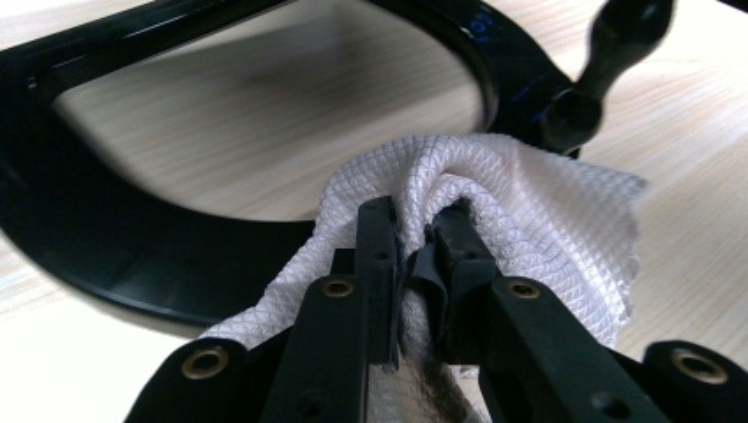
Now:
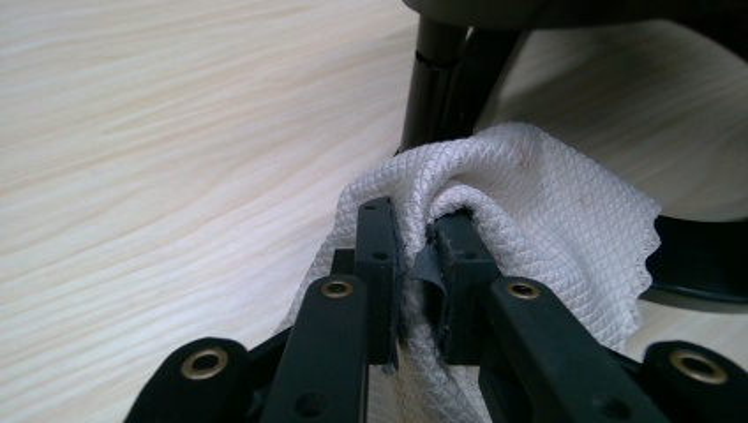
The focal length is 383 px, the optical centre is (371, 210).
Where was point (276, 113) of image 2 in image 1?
out of view
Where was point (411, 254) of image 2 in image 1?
moved
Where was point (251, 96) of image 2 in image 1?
out of view
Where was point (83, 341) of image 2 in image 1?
out of view
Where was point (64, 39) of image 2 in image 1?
out of view
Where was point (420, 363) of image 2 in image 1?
moved
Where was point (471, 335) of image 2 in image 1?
on the gripper
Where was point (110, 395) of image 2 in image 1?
out of view
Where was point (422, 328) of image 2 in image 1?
moved
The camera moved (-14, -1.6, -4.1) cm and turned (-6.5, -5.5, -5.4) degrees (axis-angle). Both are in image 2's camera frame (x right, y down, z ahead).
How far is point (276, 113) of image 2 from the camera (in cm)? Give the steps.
Same point in image 1: out of view, so can't triangulate
Depth by eye ≈ 21.7 cm
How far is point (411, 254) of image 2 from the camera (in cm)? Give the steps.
Same point in image 1: it moved, so can't triangulate
Depth by eye ≈ 8.4 cm
